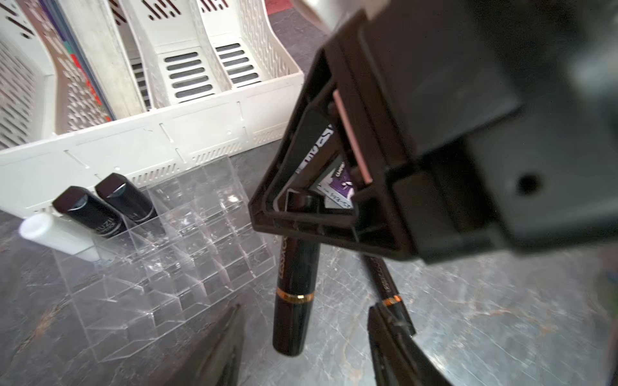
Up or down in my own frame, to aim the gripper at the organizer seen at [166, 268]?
down
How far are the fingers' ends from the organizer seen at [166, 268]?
approx 19.5 cm
